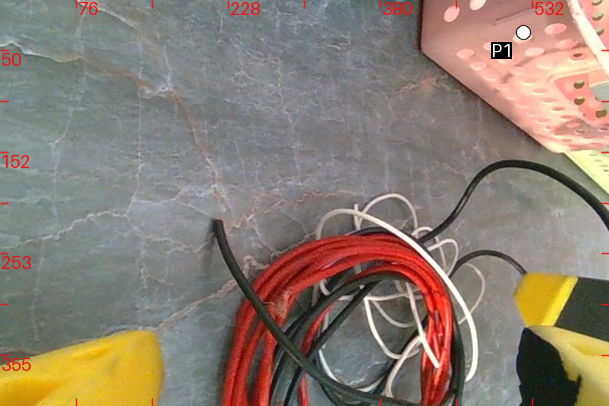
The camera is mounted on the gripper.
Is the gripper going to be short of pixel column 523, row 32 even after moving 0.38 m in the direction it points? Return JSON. {"result": false}
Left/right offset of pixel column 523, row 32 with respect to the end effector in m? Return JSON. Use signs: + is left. {"left_m": -0.087}
